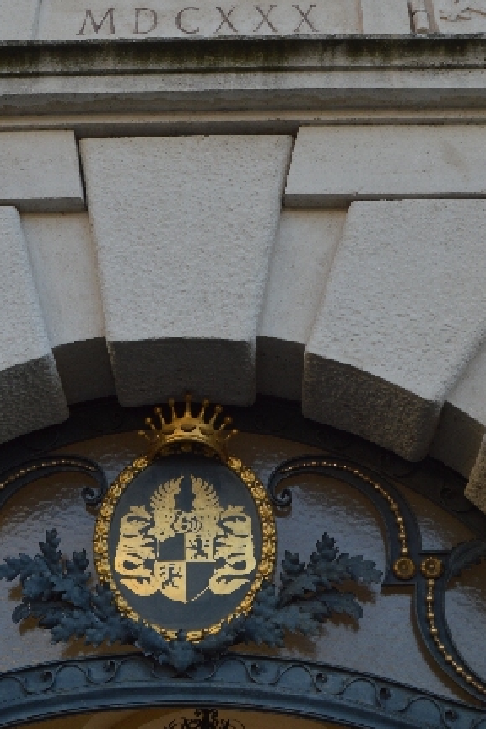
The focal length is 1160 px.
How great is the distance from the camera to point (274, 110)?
384 centimetres

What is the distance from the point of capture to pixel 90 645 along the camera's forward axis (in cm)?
348

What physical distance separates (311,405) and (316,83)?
1.06 meters

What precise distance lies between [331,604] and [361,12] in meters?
2.04

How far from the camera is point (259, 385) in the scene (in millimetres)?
3777

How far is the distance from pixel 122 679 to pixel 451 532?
110 centimetres

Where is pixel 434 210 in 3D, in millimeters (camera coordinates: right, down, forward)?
(611, -492, 3669)

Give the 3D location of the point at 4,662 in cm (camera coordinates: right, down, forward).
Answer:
(-70, 87, 350)

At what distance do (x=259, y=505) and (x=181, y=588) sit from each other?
351 mm

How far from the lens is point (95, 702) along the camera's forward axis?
337 centimetres

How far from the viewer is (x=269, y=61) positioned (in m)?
3.78

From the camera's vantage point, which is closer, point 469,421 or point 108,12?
point 469,421

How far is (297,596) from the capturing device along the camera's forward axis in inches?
140

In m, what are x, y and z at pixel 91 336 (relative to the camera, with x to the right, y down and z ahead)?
(-0.46, -0.09, 3.55)

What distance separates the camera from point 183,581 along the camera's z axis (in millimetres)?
3538

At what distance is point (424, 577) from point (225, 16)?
206 cm

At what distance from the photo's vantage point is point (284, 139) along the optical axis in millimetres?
3821

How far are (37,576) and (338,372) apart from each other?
1098 mm

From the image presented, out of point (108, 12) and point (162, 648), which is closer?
point (162, 648)

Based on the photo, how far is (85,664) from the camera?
3457 millimetres
